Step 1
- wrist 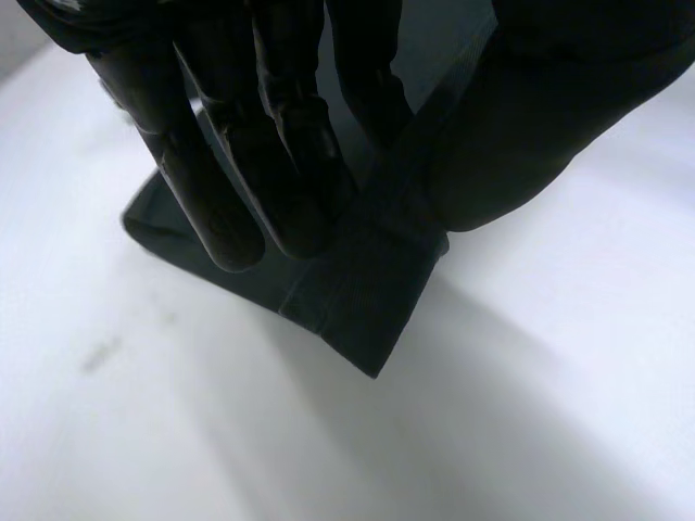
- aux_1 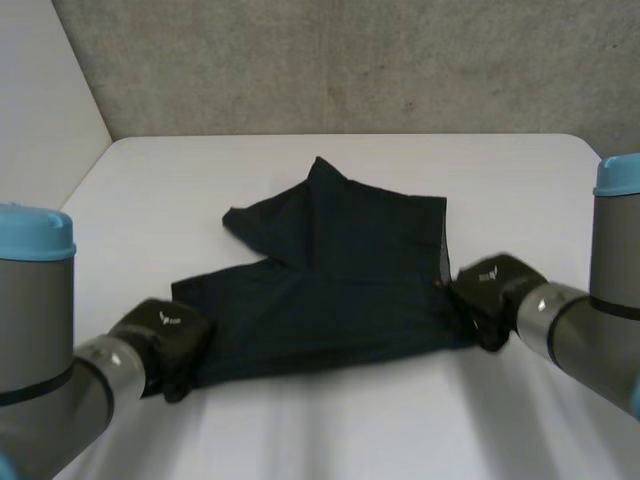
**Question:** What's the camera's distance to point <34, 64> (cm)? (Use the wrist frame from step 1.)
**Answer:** 59.1 cm.

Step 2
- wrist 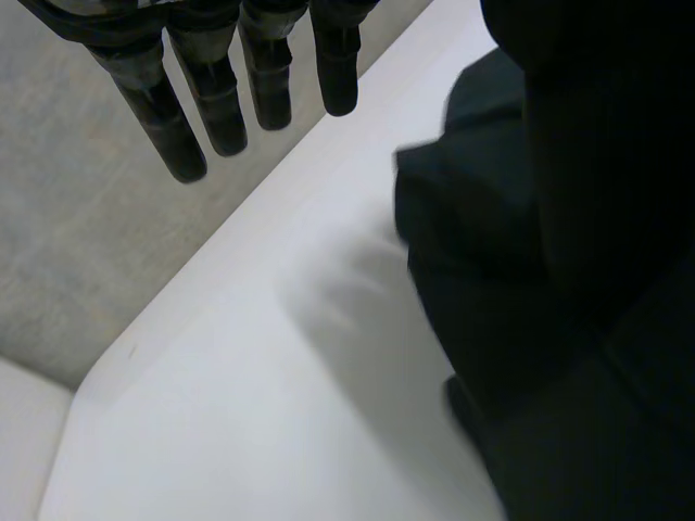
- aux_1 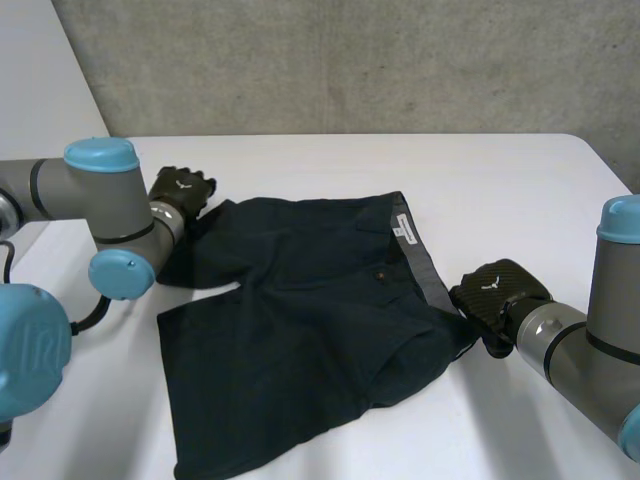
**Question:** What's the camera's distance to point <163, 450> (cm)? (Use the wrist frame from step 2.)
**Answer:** 26.5 cm.

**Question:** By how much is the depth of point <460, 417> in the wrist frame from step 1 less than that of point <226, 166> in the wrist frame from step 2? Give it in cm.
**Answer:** 34.6 cm.

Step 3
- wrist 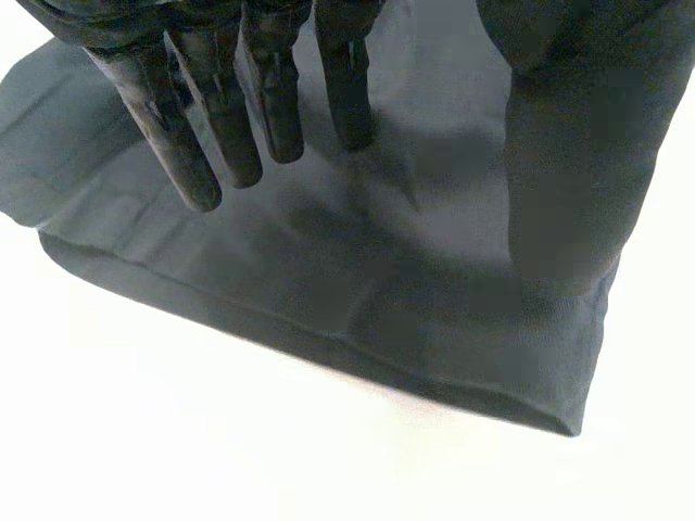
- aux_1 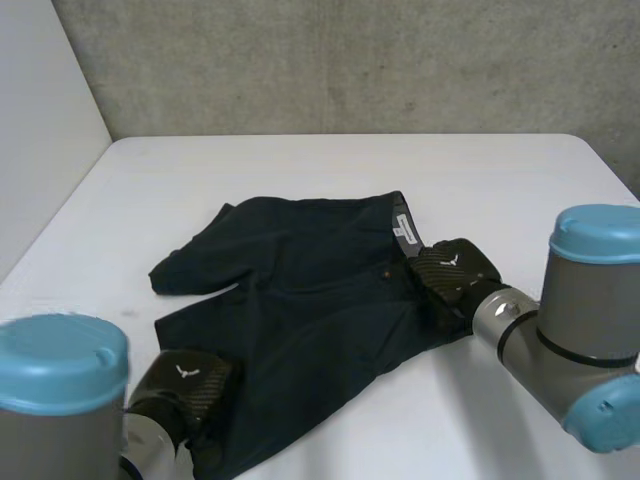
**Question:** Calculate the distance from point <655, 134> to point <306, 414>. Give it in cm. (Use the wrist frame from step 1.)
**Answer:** 20.0 cm.

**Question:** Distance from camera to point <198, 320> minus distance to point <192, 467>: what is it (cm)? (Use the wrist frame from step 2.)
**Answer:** 13.7 cm.

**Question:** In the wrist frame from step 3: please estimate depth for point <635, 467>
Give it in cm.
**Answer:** 19.4 cm.

